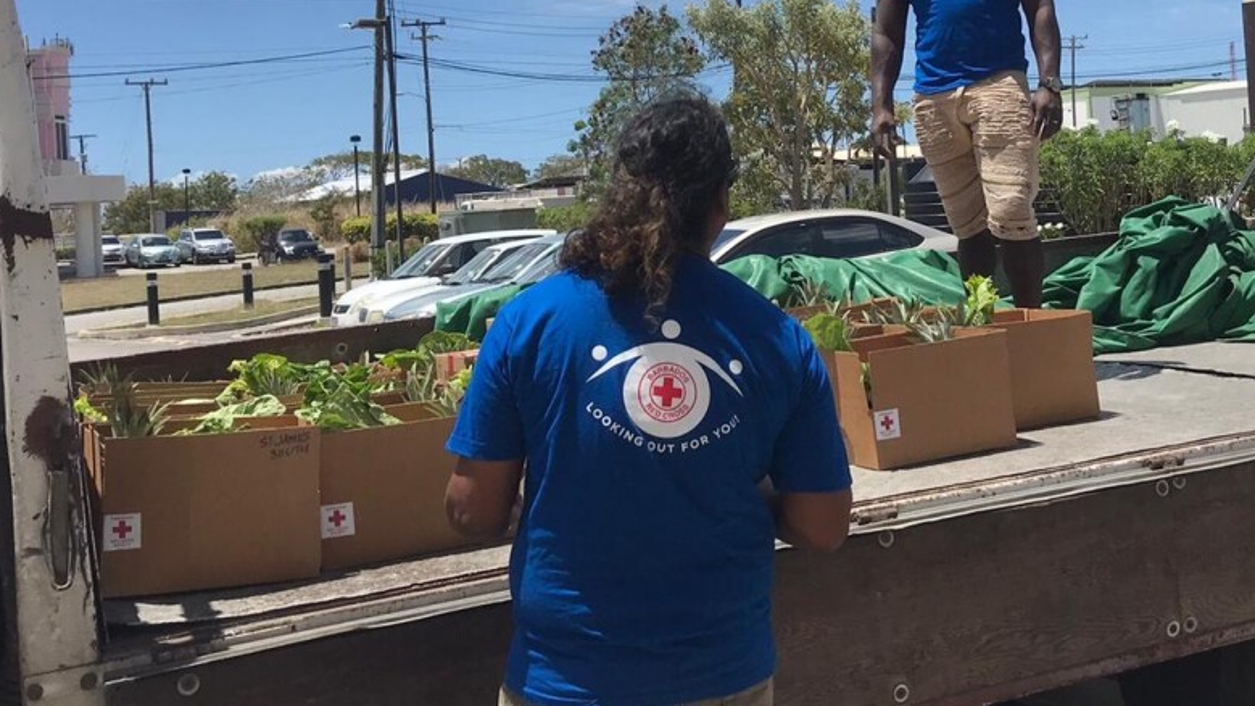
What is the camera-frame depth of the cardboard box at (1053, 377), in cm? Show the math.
Opposite edges: (1043, 308), (1043, 428)
Actual size across the line of sight ≈ 31.6 cm
Size in the image = 428 − 308 = 120 px
Focal length ≈ 1510 px
Distance from the camera = focal length × actual size ÷ size in the image = 1510 × 31.6 ÷ 120 = 397.6 cm
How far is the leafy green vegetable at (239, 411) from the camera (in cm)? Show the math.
Opposite edges: (193, 427), (286, 411)
Actual size across the line of sight ≈ 18.7 cm
Size in the image = √((286 − 193)² + (427 − 411)²) = 94 px
Distance from the camera = focal length × actual size ÷ size in the image = 1510 × 18.7 ÷ 94 = 300.4 cm
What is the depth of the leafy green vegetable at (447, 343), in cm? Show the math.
Opposite edges: (418, 343), (478, 344)
Actual size across the line of sight ≈ 17.1 cm
Size in the image = √((478 − 418)² + (344 − 343)²) = 60 px
Distance from the camera = focal length × actual size ÷ size in the image = 1510 × 17.1 ÷ 60 = 430.4 cm
